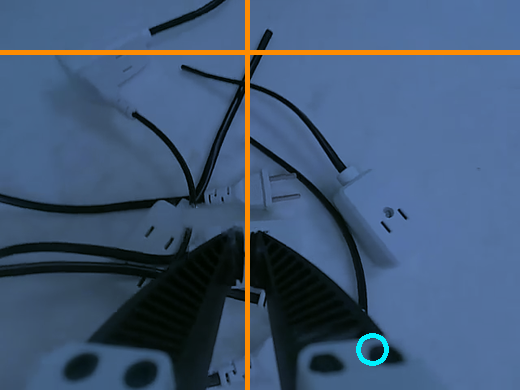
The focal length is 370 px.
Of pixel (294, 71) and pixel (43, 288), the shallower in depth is pixel (43, 288).
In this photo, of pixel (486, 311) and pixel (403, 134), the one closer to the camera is pixel (486, 311).
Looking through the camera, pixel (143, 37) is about 224 mm away.
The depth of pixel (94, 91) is 223 mm.
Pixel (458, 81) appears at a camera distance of 235 mm.
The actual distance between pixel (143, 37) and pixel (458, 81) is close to 199 mm.
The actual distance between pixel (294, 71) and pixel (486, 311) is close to 177 mm.
